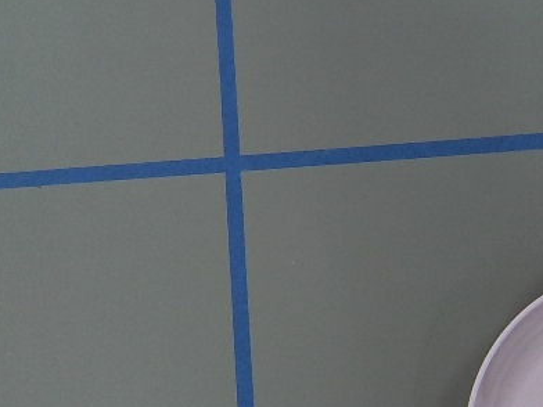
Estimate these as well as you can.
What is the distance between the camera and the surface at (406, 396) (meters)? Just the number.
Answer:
0.376
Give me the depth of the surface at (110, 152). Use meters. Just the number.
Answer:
0.417
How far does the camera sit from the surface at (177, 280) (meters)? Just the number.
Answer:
0.400
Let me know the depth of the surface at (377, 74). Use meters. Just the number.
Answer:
0.407
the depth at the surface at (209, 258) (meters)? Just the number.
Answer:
0.401
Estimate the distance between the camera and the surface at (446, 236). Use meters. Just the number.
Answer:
0.388
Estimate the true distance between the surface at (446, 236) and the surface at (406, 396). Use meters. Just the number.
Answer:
0.100
